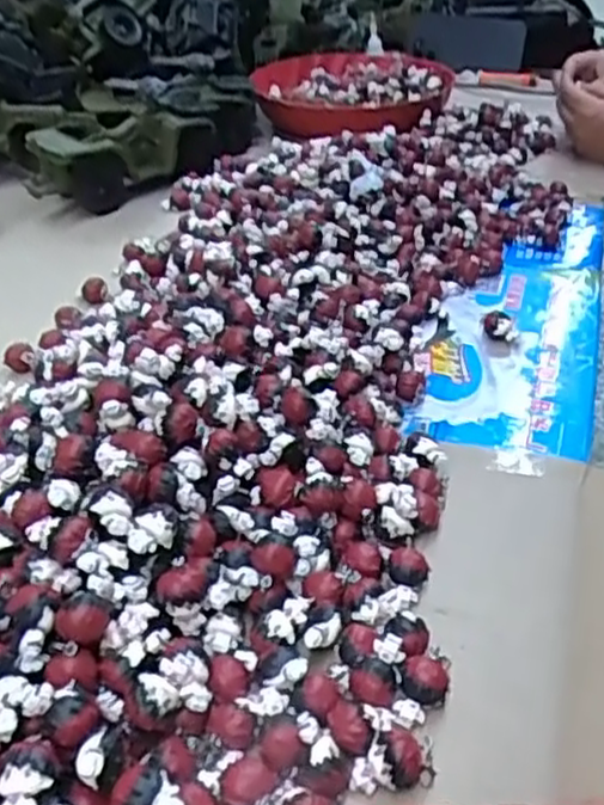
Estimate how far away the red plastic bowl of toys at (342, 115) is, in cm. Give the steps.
Edges: (255, 96), (454, 80)
Actual span ≈ 24.3 cm
Apparent span = √((454 - 255)² + (96 - 80)²) = 200 px
Focal length ≈ 850 px
Depth = focal length × actual span / apparent span = 850 × 24.3 / 200 = 103.3 cm
